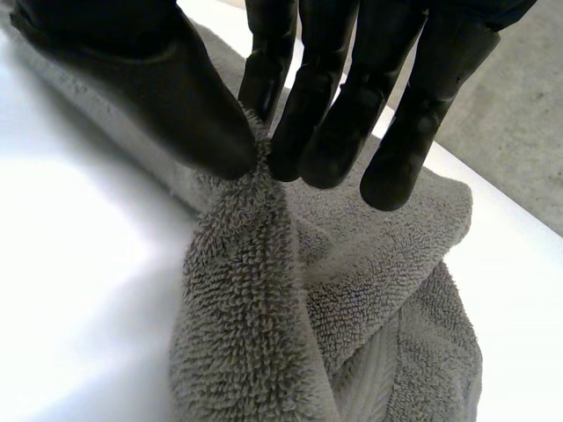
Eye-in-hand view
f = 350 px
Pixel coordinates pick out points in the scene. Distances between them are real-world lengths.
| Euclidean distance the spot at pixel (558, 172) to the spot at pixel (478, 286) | 31.6 centimetres |
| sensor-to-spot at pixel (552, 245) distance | 51.5 centimetres |
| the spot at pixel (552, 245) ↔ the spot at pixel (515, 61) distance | 30.4 centimetres |
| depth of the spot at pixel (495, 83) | 58.8 centimetres |
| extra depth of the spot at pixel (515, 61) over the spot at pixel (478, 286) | 18.6 centimetres |
